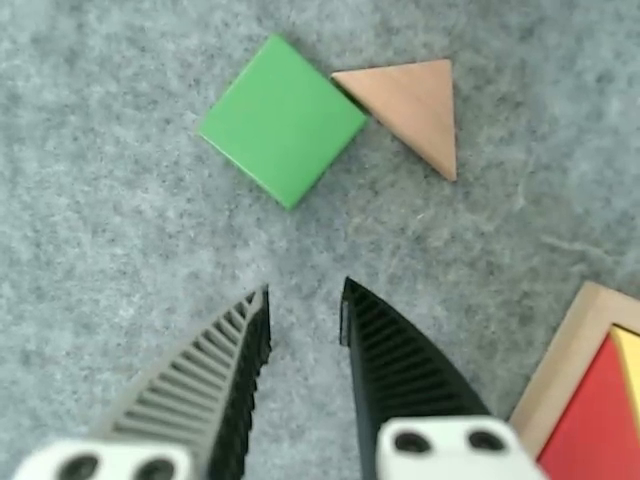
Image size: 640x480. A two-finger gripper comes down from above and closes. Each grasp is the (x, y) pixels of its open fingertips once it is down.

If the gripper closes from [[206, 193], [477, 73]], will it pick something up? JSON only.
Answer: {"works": true}

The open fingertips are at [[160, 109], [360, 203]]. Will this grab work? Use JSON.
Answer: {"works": true}

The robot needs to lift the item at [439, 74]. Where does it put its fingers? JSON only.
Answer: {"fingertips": [[182, 145], [471, 131]]}

